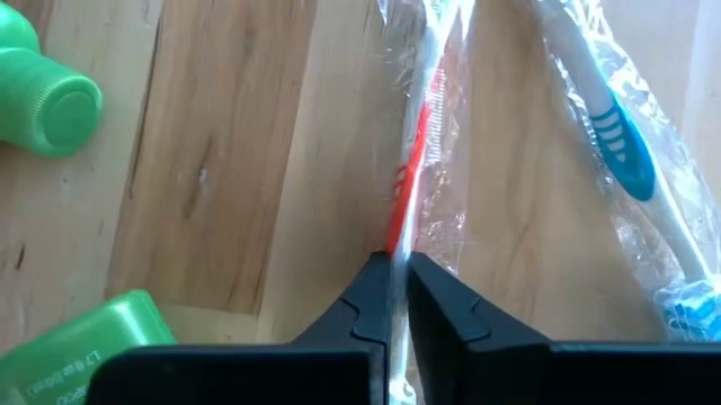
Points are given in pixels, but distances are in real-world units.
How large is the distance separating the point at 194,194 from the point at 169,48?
1.69 inches

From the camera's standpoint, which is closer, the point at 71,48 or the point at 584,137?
the point at 71,48

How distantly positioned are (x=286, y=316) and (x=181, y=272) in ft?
0.106

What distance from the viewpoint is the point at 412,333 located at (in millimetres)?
90

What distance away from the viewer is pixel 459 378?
0.199 ft

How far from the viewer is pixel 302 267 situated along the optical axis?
10.9 centimetres

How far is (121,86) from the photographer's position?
0.103 metres

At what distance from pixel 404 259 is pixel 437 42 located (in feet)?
0.224

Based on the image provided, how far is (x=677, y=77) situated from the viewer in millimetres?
131

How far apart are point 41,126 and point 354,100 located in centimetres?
7.9

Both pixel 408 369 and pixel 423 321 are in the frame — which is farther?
pixel 408 369

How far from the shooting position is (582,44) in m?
0.119

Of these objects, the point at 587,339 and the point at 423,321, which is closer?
the point at 423,321

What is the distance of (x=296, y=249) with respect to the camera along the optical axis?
10.9cm

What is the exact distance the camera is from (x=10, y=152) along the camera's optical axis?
9.8 cm

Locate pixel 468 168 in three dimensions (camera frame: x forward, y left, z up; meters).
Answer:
(0.117, -0.032, 0.011)

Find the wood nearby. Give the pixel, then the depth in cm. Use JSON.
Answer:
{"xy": [118, 113], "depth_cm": 10.2}

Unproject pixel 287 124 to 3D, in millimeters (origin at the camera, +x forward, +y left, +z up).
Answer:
(109, 24, 23)
